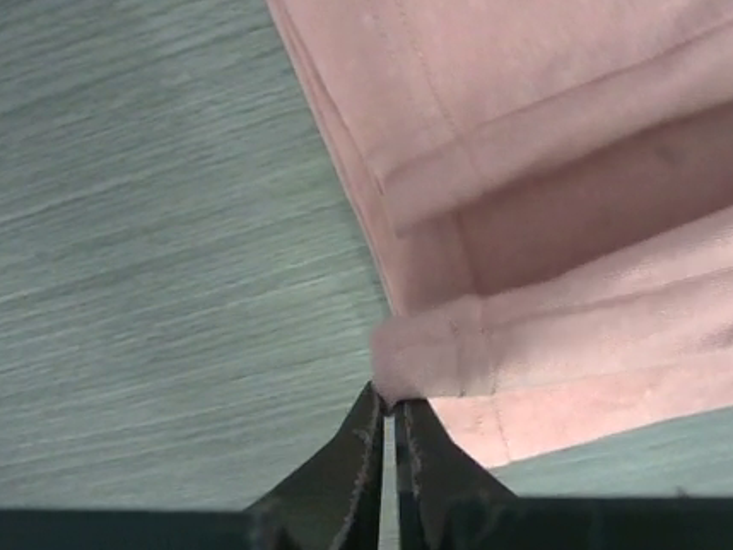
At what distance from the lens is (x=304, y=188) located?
19.7cm

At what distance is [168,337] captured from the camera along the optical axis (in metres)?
0.226

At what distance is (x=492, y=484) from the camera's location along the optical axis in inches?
3.44

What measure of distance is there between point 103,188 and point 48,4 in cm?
4.9

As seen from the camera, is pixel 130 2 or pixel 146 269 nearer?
pixel 130 2

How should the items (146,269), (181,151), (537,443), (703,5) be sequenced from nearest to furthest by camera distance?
1. (703,5)
2. (181,151)
3. (146,269)
4. (537,443)

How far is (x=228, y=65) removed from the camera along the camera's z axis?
0.592ft

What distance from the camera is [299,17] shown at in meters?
0.174

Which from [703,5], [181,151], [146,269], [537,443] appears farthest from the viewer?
[537,443]

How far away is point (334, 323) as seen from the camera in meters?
0.220

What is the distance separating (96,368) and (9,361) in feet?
0.097

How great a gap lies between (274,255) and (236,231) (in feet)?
0.043

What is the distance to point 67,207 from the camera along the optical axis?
204 mm

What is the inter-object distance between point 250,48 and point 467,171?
66mm

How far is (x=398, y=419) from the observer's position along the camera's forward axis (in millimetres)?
119

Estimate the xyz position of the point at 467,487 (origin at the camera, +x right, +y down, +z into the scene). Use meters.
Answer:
(0.013, 0.028, 0.085)

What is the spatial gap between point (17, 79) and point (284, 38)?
0.073m

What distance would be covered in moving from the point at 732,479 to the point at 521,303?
0.136 m

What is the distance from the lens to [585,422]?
8.93 inches

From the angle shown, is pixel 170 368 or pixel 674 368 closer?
pixel 674 368

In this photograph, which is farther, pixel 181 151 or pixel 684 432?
pixel 684 432

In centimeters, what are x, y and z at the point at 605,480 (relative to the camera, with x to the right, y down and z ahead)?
(9.2, 8.0, 25.0)

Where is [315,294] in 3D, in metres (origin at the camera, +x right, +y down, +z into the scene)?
(-0.016, 0.006, 0.214)
